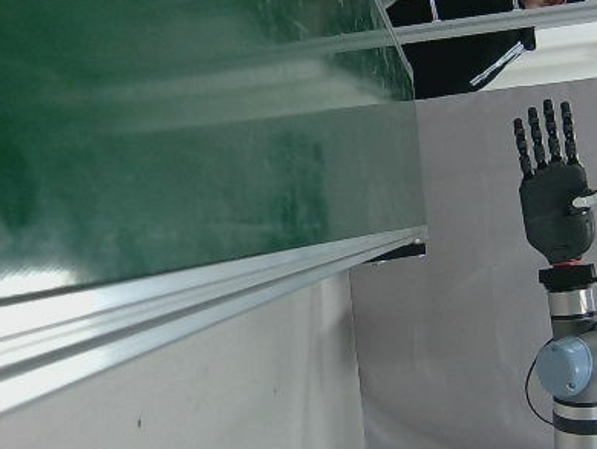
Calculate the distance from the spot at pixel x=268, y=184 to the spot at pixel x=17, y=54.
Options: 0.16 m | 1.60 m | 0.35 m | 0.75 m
0.16 m
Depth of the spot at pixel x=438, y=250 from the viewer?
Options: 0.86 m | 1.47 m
1.47 m
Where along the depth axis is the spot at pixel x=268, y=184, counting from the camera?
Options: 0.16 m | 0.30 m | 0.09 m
0.30 m
